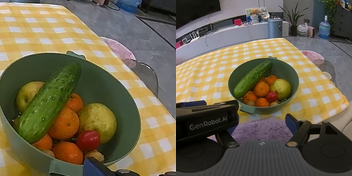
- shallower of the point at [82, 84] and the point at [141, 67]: point at [82, 84]
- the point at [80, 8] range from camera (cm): 196.9
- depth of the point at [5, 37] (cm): 47.8
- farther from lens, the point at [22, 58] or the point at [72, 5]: point at [72, 5]
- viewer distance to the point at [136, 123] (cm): 30.3
